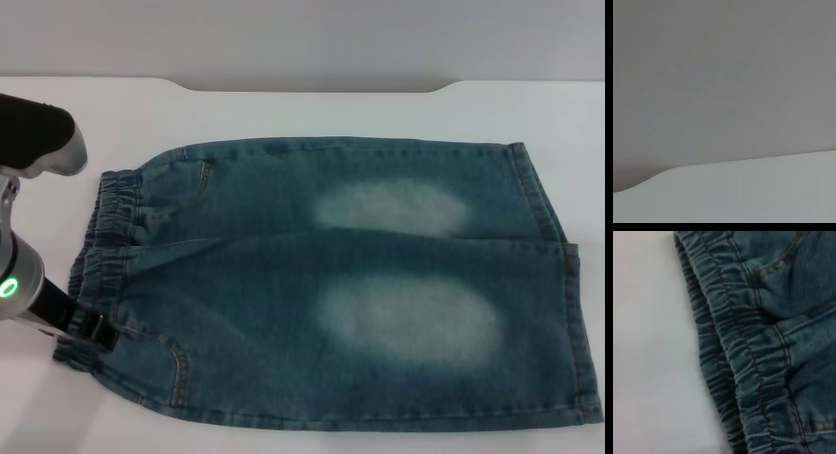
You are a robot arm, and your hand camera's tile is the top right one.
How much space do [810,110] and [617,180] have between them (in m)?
0.20

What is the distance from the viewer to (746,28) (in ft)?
1.34

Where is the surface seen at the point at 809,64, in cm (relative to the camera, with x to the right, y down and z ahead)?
(6.5, -3.6, 43.4)

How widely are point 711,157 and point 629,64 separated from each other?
0.13 meters

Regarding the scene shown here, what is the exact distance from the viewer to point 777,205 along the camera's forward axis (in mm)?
486

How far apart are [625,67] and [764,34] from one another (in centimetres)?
11.0

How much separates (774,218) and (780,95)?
0.343 ft

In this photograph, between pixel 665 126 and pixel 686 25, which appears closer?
pixel 686 25

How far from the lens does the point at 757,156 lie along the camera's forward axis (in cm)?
52.9

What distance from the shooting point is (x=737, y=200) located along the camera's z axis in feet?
1.64

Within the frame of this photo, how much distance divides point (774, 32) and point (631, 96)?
0.430 ft

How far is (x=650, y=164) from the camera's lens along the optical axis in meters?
0.54

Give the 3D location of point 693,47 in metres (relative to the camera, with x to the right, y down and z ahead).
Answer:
(-0.023, -0.047, 0.423)

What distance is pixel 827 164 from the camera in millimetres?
511

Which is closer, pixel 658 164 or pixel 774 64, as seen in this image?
pixel 774 64

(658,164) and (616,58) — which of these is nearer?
(616,58)

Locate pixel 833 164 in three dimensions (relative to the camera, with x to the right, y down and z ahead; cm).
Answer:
(9.9, 4.9, 50.9)

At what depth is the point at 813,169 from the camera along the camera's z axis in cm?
50.9

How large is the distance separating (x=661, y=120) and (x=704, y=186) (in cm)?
7.6

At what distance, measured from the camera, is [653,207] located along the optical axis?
514mm

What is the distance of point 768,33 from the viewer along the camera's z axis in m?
0.41
